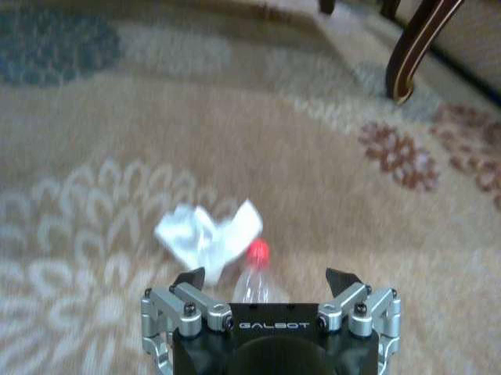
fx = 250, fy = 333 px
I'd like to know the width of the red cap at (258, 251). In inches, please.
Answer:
1.2 inches wide.
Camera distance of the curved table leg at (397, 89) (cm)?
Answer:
That's 80.6 centimeters.
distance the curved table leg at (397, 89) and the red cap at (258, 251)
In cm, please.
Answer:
My estimate is 71.6 centimeters.
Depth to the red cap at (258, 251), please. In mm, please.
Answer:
I'd estimate 343 millimeters.
